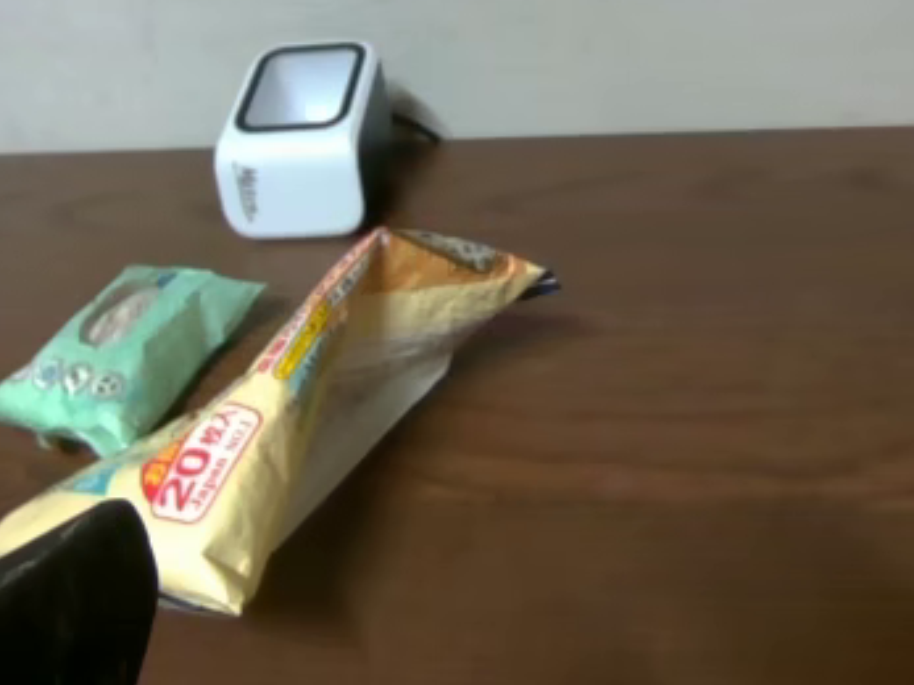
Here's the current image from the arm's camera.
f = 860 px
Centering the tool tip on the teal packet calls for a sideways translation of 20.0 cm to the left.
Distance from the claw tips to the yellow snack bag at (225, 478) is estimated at 18.4 cm.
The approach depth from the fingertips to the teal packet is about 23.2 cm.
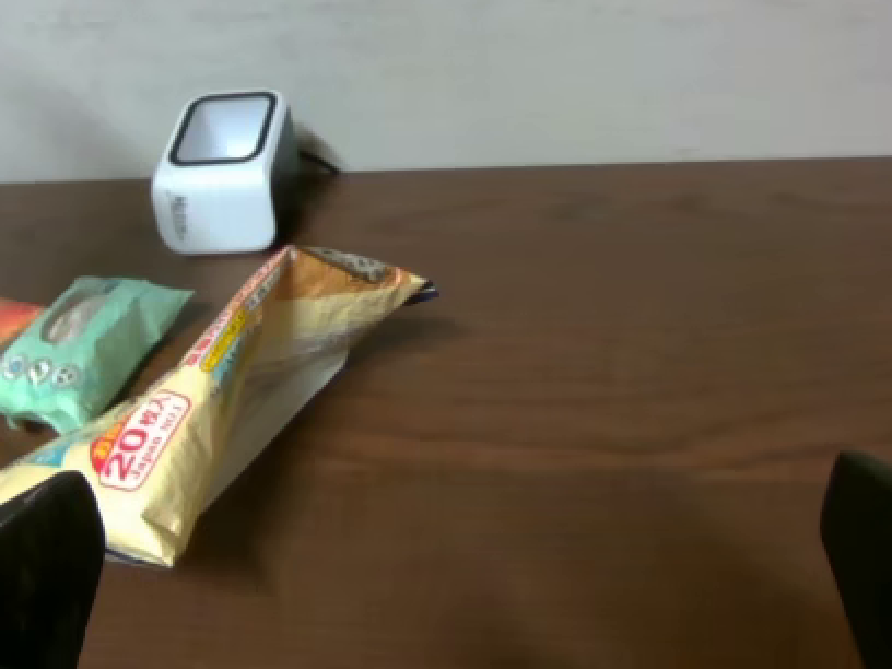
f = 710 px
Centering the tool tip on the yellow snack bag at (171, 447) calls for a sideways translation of 9.8 cm to the left.
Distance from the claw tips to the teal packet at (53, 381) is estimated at 32.9 cm.
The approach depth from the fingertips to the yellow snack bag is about 12.8 cm.
